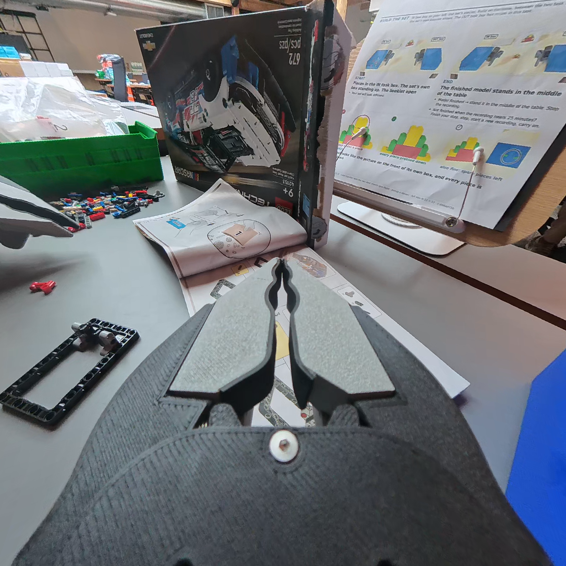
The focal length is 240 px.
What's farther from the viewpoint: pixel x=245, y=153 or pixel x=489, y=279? pixel x=245, y=153
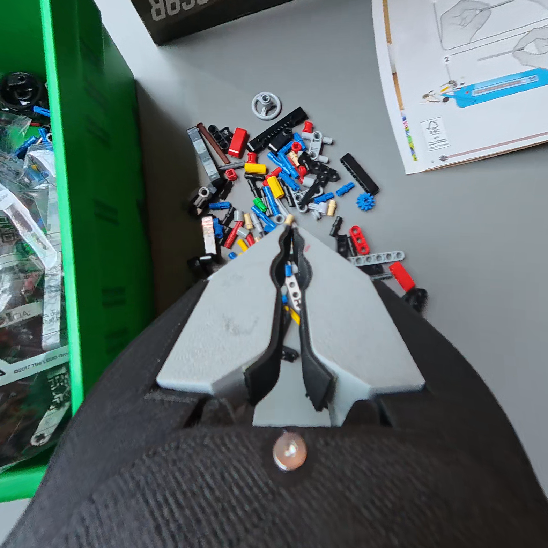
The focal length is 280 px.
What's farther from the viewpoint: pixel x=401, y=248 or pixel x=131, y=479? pixel x=401, y=248
